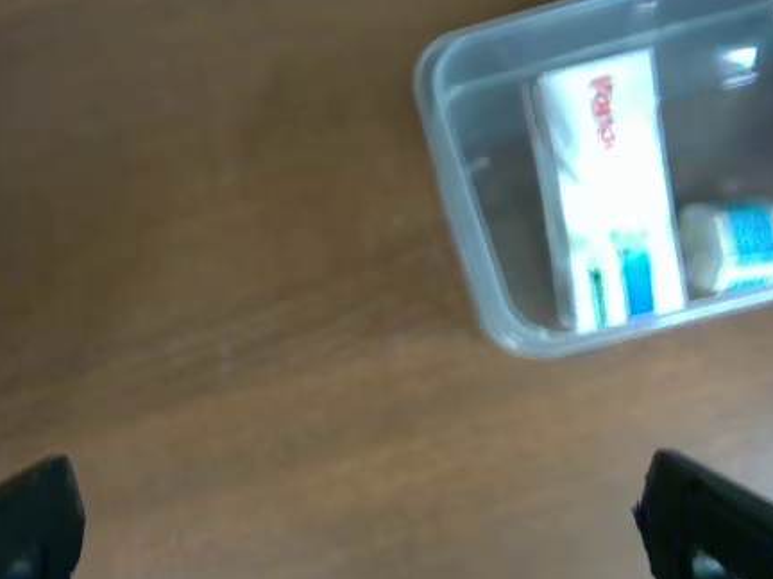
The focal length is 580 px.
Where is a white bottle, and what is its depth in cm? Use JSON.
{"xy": [752, 242], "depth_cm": 25.9}
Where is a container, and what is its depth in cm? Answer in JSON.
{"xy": [745, 22], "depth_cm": 26.3}
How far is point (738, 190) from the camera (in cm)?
30.7
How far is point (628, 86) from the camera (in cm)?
25.0
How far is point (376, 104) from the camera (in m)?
0.34
